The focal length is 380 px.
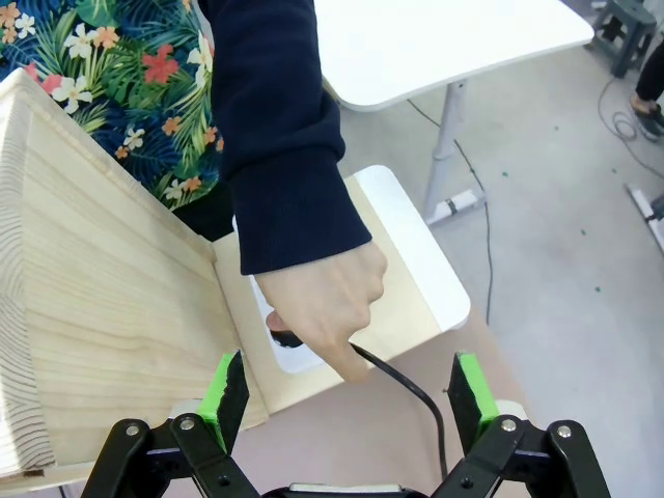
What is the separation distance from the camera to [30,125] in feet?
0.466

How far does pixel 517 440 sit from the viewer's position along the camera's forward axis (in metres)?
0.078

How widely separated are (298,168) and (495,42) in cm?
58.4

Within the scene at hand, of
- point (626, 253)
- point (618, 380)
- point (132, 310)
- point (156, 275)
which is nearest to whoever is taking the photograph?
point (132, 310)

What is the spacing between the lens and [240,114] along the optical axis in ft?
0.718

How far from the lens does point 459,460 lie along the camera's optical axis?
35.1 cm

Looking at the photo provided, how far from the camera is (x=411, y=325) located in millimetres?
354

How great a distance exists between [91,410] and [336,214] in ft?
0.552

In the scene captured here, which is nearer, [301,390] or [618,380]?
[301,390]

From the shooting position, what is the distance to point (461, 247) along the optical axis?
4.409ft

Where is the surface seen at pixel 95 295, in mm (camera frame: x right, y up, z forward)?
(-119, -19, 162)

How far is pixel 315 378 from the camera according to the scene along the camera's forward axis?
34.7cm

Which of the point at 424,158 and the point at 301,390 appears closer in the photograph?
the point at 301,390

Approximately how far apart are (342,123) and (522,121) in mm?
849

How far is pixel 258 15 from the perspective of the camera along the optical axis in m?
0.212

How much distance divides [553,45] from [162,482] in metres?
0.822

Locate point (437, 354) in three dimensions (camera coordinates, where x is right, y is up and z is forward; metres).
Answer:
(0.115, -0.106, 0.391)

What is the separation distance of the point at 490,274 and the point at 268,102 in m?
1.252

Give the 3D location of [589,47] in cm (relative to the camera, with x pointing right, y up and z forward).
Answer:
(163.6, 133.9, 170.3)

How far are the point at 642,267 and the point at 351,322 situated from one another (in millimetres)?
1652

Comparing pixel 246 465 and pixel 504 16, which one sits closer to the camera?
pixel 246 465

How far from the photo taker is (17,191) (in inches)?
4.80

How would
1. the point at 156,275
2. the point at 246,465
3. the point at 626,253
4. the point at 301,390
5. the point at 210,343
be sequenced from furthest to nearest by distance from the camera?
the point at 626,253, the point at 246,465, the point at 301,390, the point at 210,343, the point at 156,275
